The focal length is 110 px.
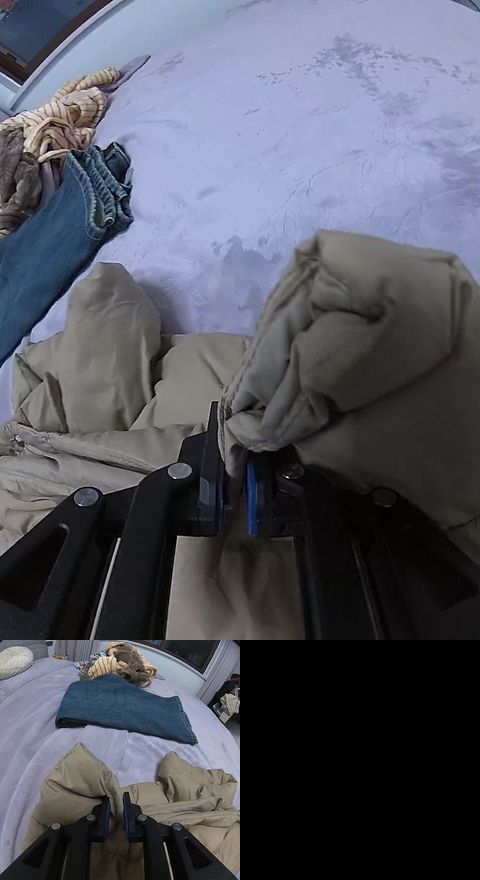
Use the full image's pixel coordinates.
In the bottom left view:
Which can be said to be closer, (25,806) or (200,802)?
(25,806)

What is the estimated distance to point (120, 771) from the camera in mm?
207

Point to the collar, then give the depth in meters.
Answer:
[175, 767], 0.185 meters

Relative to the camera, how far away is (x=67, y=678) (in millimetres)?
336

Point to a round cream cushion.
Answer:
(12, 662)

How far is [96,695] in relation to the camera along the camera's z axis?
284mm

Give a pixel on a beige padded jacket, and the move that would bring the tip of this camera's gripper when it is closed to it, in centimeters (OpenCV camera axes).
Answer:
(180, 806), offset (9.3, 2.5, 1.2)

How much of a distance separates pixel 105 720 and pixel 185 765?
0.196m

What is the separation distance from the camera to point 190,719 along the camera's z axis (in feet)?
1.464

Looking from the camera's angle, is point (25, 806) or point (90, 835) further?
point (25, 806)

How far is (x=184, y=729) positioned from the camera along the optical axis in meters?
0.315

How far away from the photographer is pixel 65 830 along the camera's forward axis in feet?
0.200

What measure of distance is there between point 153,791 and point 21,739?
27.5 cm

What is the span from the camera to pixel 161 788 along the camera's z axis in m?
0.183

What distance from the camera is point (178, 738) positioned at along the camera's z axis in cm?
29.7

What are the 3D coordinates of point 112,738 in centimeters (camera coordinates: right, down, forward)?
(-1.6, -4.4, 23.7)

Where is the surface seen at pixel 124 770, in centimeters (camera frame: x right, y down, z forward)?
(0.8, 2.0, 21.0)

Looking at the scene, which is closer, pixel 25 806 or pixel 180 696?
pixel 25 806

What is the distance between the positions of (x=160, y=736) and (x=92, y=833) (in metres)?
0.285

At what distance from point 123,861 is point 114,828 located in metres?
0.047
